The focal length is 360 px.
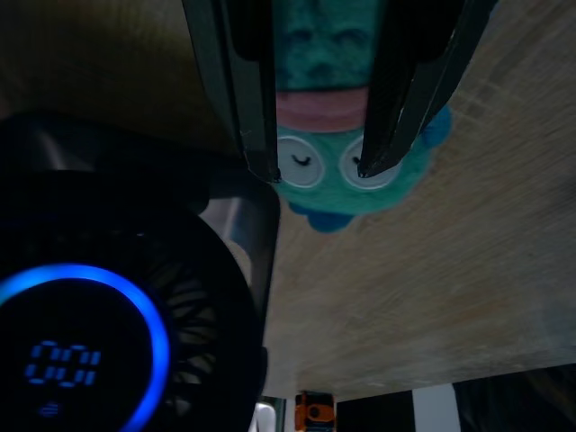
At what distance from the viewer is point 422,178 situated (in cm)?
18.0

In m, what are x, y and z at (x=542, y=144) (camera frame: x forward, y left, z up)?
(0.158, -0.114, 0.035)

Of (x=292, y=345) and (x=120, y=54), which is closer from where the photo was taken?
(x=120, y=54)

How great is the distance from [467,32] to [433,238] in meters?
0.18

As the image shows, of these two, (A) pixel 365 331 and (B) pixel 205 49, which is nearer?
(B) pixel 205 49

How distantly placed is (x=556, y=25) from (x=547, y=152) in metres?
0.06

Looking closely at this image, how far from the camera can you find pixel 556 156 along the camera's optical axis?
163 millimetres

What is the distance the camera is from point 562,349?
42.3cm

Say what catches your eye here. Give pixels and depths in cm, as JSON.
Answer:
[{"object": "teal plush toy", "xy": [338, 185], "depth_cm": 15.9}]

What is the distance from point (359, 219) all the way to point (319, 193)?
6.1 cm

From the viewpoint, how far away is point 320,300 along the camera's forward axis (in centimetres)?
33.2

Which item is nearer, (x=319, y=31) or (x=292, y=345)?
(x=319, y=31)

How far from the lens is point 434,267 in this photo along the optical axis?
0.26 meters

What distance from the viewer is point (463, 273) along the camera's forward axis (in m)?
0.27

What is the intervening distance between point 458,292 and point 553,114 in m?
0.19

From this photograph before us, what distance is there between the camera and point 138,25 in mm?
135

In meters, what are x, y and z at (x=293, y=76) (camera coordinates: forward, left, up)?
(0.115, -0.002, 0.047)

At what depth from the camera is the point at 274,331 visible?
425 millimetres
